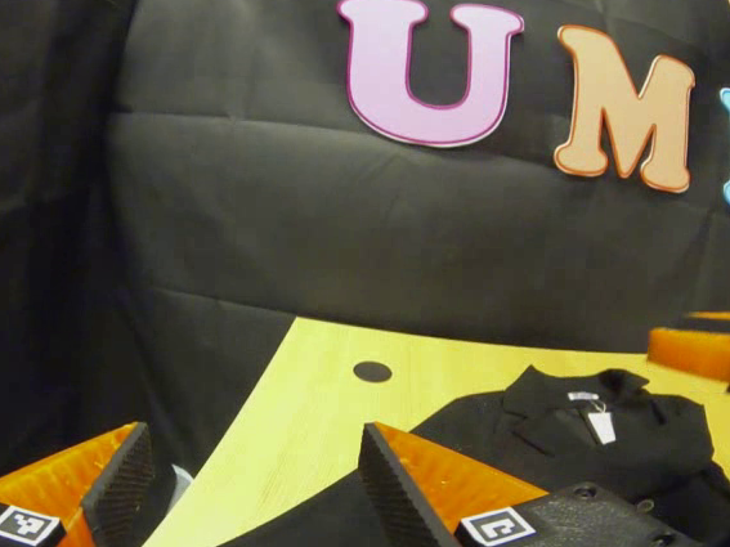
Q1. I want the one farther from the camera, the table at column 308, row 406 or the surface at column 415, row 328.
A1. The surface at column 415, row 328 is deeper.

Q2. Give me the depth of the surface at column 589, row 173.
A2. About 61.2 centimeters.

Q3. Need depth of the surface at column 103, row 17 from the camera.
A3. I'd estimate 43.9 centimeters.

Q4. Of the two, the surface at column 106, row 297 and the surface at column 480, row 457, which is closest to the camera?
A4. The closer one is the surface at column 480, row 457.

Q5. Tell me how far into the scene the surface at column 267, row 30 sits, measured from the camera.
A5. Roughly 58.9 centimeters from the viewpoint.

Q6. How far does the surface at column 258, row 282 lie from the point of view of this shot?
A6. Roughly 69.3 centimeters from the viewpoint.

